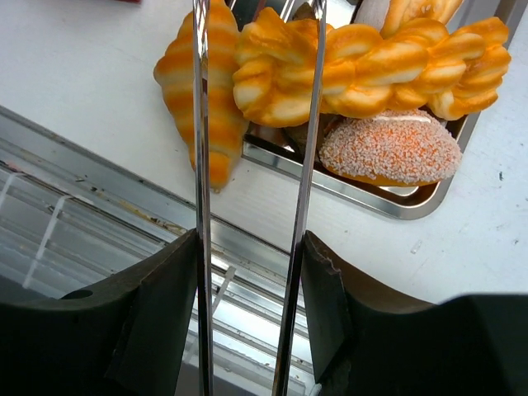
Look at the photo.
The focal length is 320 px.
Q: If a hand at the photo's centre reaches for the pinkish sprinkled roll, does it go right or left?
A: Right
Q: Two claims: the pinkish sprinkled roll is to the left of the croissant, or the pinkish sprinkled roll is to the right of the croissant, from the camera's view. Which direction appears in the false claim: left or right?
A: Left
Q: Exchanging the braided loaf with the croissant, does the croissant travel toward the image's left or right side?
A: Right
Q: In standard image coordinates, where y grows downward, which of the pinkish sprinkled roll or the braided loaf has the larger y value?
A: The pinkish sprinkled roll
Q: If each half of the frame held a separate inventory, which half's inventory, left or right, would be missing the silver tray seen at (388, 206)?
A: Left
Q: To set a cup down right next to the braided loaf, which side of the image should it go on, left or right?
A: Right
